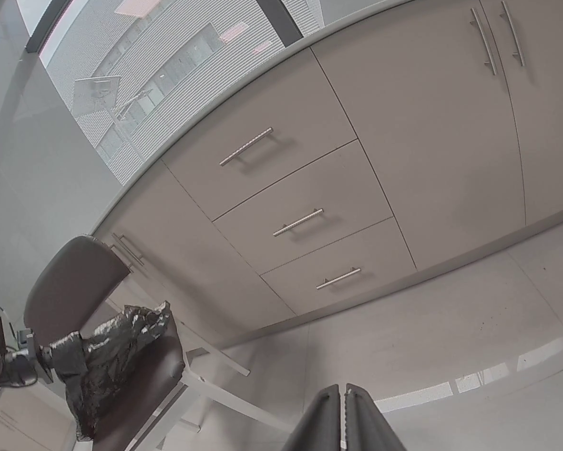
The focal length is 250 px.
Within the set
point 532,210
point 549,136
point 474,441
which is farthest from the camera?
point 532,210

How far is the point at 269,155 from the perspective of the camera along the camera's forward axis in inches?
22.29

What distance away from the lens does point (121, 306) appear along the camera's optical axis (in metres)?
0.998

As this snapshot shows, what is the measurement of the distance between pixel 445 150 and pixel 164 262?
88.6cm

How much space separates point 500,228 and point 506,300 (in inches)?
8.34

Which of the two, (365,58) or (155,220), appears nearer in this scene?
(365,58)

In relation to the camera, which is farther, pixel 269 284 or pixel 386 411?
pixel 269 284

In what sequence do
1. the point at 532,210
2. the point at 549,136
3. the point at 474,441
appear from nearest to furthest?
the point at 474,441, the point at 549,136, the point at 532,210

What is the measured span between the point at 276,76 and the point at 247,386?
1.007 meters

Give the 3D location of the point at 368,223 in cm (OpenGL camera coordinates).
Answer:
(22.1, 0.8, -60.7)

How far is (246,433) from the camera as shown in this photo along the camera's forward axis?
0.674 metres

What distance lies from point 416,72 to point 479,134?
0.203m

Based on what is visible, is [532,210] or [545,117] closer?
[545,117]

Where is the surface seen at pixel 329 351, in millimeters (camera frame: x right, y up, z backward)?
(153, -429, -764)

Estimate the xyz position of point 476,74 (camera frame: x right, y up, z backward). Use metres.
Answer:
(0.377, 0.334, -0.368)

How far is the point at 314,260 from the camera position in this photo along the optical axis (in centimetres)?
70.2

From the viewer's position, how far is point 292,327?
0.979 m

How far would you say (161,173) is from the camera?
64.3 centimetres

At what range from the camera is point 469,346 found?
468 mm

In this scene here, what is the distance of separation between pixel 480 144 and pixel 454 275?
45.0 cm

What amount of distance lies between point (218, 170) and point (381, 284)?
0.567 metres

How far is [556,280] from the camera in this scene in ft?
1.333

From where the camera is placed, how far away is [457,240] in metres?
0.572
